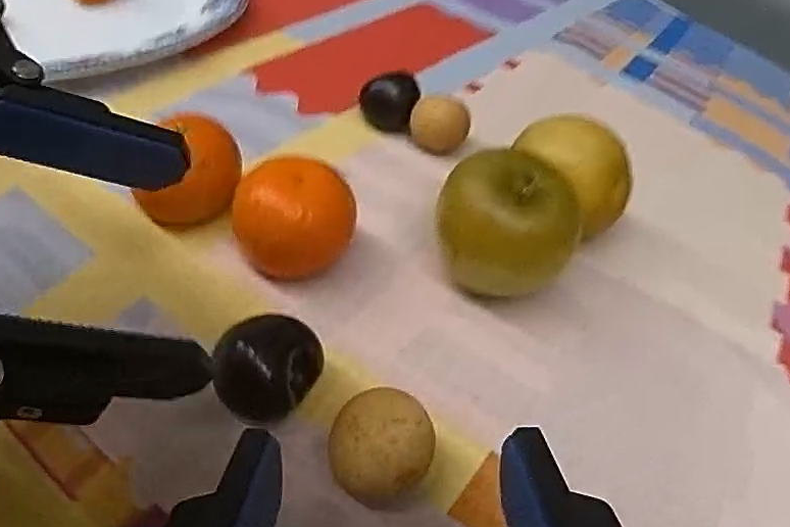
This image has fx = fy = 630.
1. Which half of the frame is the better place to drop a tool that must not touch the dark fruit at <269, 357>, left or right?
right
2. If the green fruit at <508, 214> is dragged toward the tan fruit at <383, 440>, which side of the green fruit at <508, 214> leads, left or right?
left
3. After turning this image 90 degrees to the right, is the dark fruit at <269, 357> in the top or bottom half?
top
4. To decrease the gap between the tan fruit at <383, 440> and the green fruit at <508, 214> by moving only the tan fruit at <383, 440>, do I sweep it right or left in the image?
right
